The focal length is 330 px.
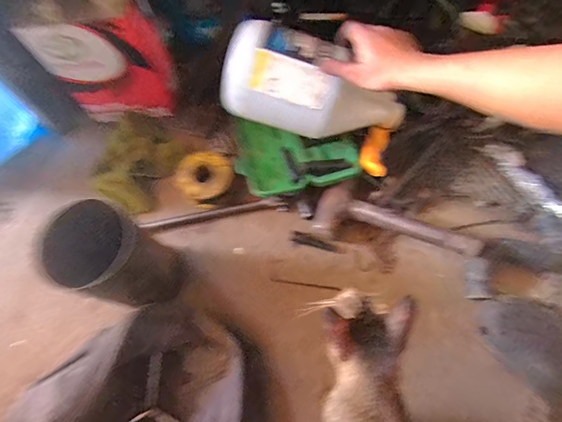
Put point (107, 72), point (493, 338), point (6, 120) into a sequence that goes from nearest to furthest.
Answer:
point (493, 338) < point (107, 72) < point (6, 120)

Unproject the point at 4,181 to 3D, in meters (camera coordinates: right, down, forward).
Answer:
(-0.553, -0.059, 0.664)

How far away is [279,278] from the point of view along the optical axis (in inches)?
22.90

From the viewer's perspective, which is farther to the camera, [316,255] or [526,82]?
[316,255]

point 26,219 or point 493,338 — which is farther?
point 26,219

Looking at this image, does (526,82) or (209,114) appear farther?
(209,114)

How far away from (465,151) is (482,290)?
266 mm

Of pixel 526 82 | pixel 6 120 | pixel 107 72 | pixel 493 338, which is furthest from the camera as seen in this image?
pixel 6 120

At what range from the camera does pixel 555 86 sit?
324 mm

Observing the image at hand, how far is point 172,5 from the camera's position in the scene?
667 millimetres

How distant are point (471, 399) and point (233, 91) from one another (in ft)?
1.939

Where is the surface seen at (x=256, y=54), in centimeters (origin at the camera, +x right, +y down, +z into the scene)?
(-3.5, -22.1, 46.8)

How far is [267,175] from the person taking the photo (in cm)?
59.1

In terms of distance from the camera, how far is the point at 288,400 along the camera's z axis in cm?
50.7

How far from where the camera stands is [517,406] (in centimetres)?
48.5

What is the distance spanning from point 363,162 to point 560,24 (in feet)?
1.943

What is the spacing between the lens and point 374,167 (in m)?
0.589

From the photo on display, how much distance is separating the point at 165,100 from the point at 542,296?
0.756m

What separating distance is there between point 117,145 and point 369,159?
0.493 meters

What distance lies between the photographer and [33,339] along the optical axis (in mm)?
565

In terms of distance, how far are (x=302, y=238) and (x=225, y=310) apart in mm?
180

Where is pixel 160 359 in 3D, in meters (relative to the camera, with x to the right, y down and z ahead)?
(-0.179, 0.221, 0.494)

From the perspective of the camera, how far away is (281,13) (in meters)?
0.775
